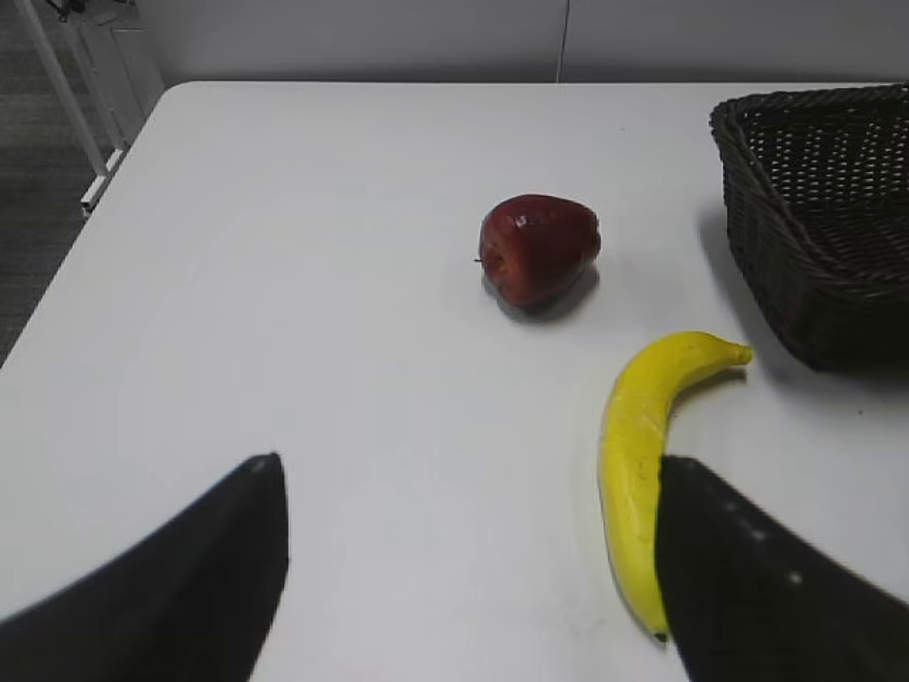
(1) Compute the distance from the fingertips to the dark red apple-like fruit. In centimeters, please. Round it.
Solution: Around 35 cm
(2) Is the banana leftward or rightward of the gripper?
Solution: Right
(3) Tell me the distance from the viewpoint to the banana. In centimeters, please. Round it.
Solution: Around 41 cm
